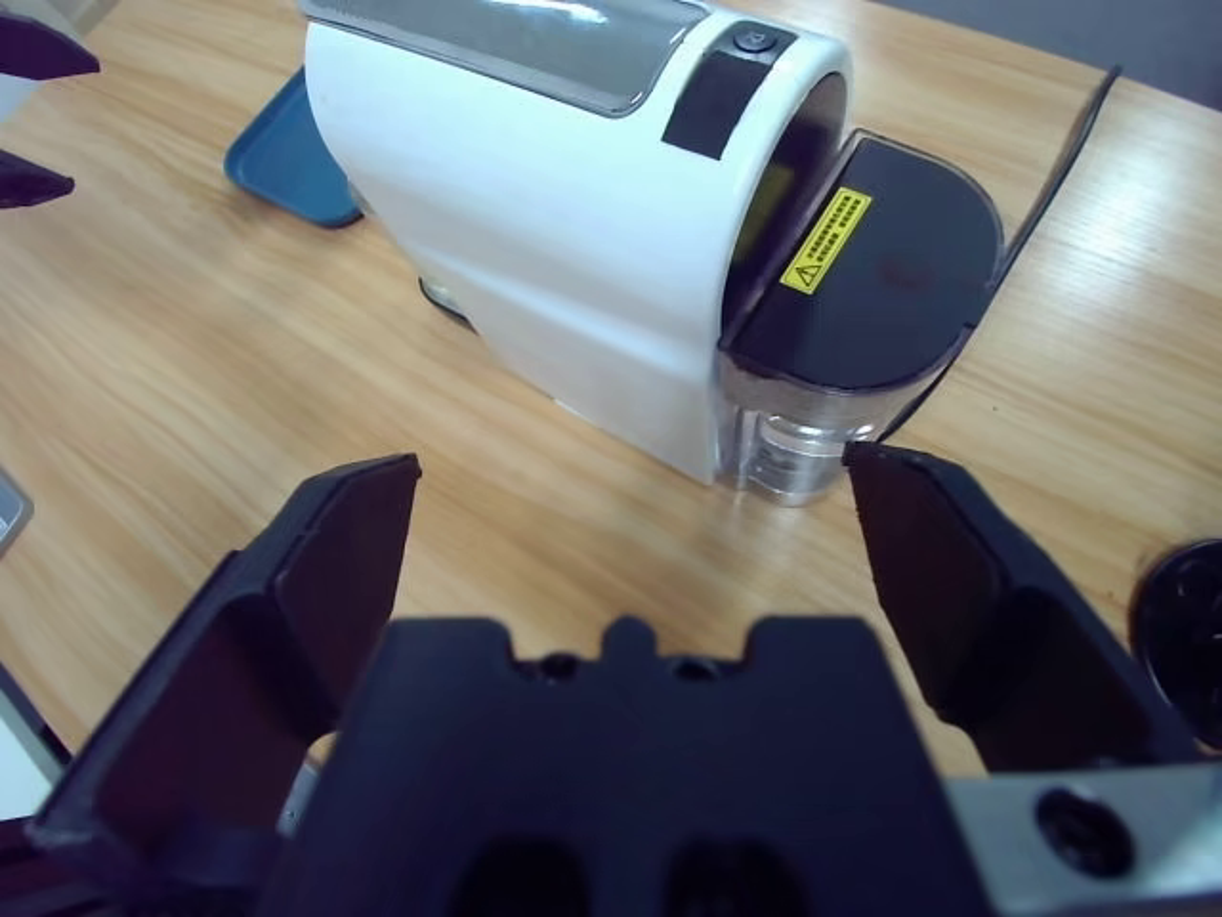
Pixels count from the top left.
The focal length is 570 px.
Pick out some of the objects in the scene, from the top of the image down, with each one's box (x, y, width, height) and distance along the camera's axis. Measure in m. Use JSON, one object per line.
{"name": "white coffee machine", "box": [302, 0, 700, 504], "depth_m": 0.174}
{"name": "blue tray", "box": [223, 69, 138, 158], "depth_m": 0.511}

